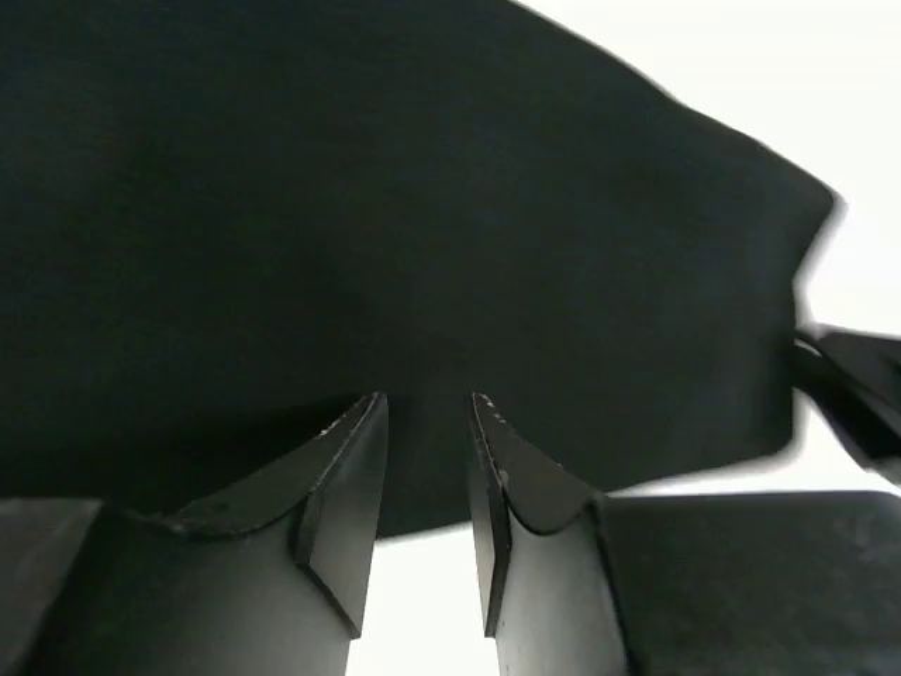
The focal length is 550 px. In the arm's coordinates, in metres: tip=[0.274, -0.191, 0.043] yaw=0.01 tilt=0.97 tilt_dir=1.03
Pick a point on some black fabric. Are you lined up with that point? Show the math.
Black fabric: pixel (279, 207)
Going straight down, the gripper lands at: (387, 396)
Offset right in the image ≈ -0.030 m
Offset up in the image ≈ 0.052 m
Image right, in the arm's axes = (cos(yaw), sin(yaw)) = (cos(0.01), sin(0.01)) = (1.000, 0.010)
Image up, in the arm's axes = (-sin(yaw), cos(yaw)) = (-0.010, 1.000)
Move = offset right × image right + offset up × image up = -0.030 × (1.000, 0.010) + 0.052 × (-0.010, 1.000) = (-0.031, 0.052) m
New position = tip + move = (0.274, -0.191) + (-0.031, 0.052) = (0.243, -0.139) m
Distance to move = √((-0.031)² + 0.052²) = 0.061 m
Lined up (within 0.02 m)? 0.061 ≥ 0.02, so no
